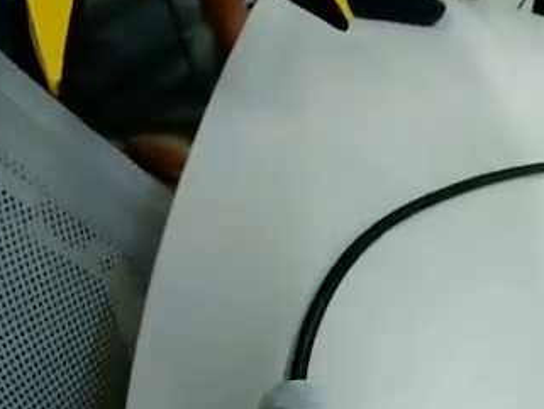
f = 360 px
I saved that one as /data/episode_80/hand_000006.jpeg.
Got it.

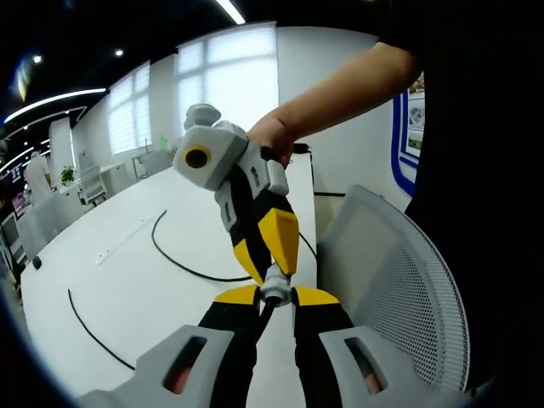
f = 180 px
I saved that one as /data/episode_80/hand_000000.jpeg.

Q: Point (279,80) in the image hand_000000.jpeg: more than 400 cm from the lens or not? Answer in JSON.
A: {"estimate": false}
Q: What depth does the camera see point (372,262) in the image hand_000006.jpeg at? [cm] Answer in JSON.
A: {"estimate_cm": 15.3}
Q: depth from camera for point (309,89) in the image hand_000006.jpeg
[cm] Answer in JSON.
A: {"estimate_cm": 23.9}
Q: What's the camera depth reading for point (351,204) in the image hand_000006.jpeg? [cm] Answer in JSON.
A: {"estimate_cm": 17.3}
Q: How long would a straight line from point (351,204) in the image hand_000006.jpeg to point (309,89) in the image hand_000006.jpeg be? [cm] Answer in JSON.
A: {"estimate_cm": 10.4}
